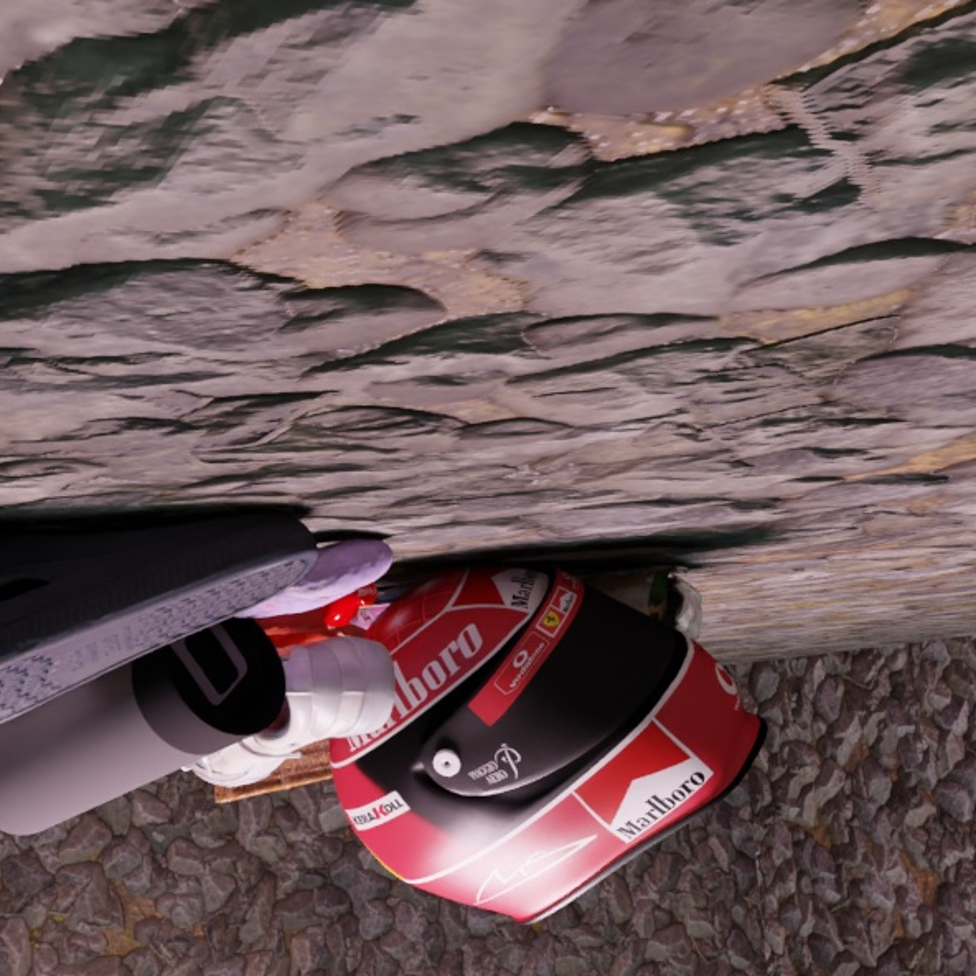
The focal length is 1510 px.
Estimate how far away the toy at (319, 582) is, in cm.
86.6
